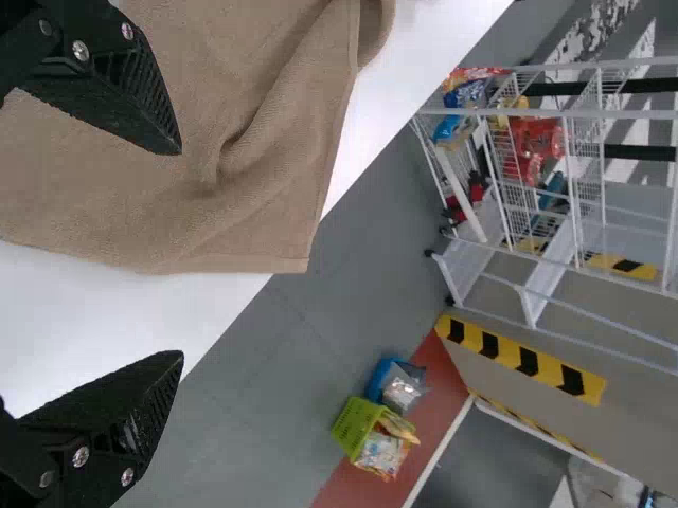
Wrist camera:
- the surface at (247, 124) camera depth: 0.344m.
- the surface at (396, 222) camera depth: 1.782m.
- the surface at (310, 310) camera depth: 1.561m.
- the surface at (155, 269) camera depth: 0.310m.
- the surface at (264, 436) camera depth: 1.554m.
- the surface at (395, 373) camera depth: 1.904m.
